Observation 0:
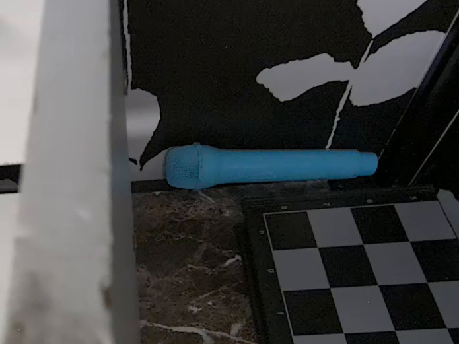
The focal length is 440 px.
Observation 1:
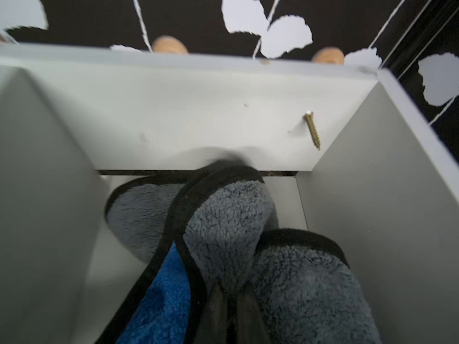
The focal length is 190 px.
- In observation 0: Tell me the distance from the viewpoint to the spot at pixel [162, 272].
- 44.7 cm
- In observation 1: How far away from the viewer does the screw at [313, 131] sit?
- 11.9 cm
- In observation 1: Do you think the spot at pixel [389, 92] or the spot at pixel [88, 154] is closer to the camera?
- the spot at pixel [389, 92]
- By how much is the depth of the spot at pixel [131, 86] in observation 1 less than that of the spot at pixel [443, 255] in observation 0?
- 35.2 cm
